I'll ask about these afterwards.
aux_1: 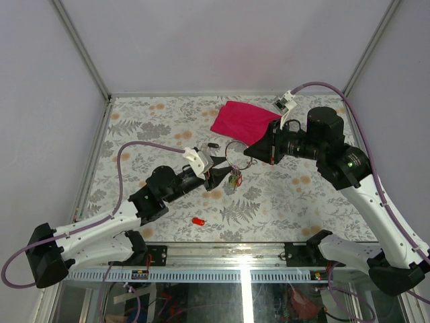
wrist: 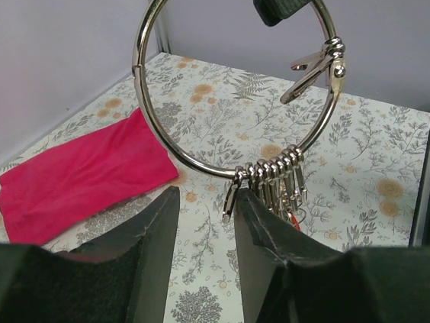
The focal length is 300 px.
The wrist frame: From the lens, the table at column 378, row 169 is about 0.510 m away.
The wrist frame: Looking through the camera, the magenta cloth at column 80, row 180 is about 0.519 m away.
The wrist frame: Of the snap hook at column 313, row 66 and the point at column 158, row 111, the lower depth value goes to the snap hook at column 313, row 66.
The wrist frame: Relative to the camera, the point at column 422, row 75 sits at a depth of 0.613 m.
